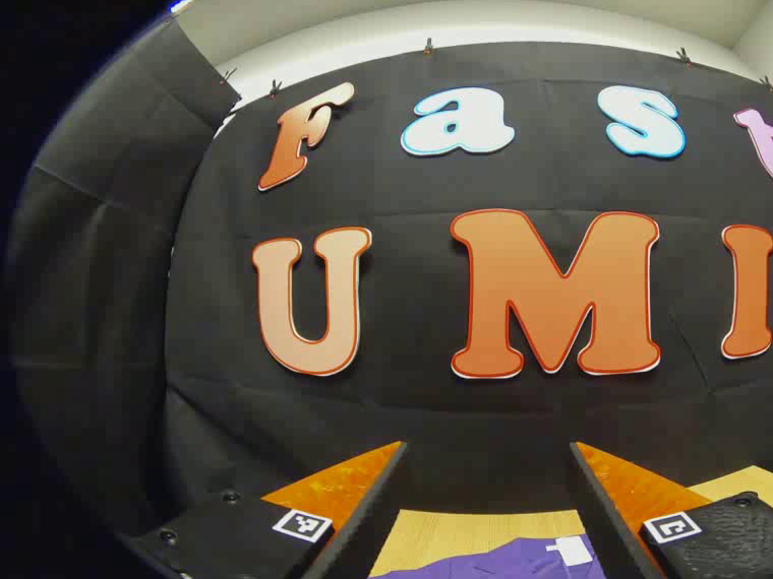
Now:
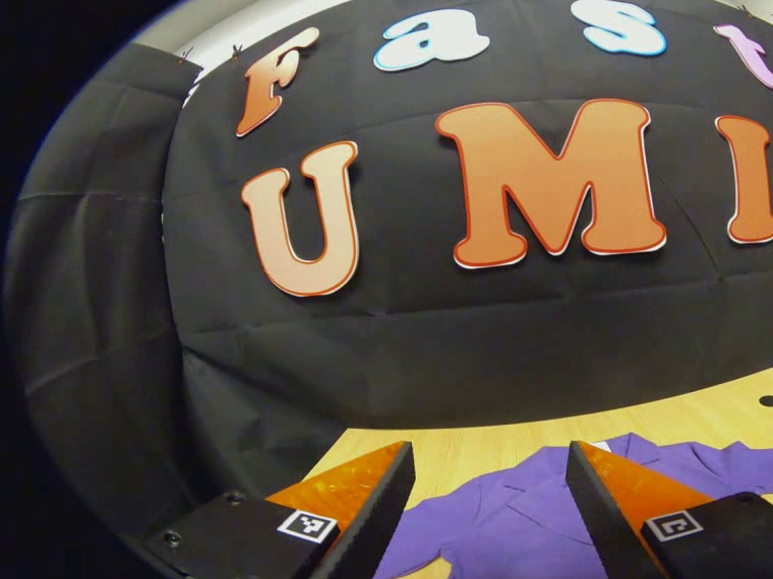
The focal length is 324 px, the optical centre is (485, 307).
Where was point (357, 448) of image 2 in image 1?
hidden
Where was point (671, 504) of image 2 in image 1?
on the gripper
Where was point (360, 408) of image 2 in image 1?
hidden
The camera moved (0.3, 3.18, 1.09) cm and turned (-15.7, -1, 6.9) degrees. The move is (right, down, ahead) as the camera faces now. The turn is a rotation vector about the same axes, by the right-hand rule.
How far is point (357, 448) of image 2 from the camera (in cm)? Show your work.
Same point in image 1: hidden, so can't triangulate
Estimated depth ≈ 35.6 cm
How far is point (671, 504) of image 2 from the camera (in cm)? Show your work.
Same point in image 1: it moves with the camera, so can't triangulate
Estimated depth ≈ 7.1 cm
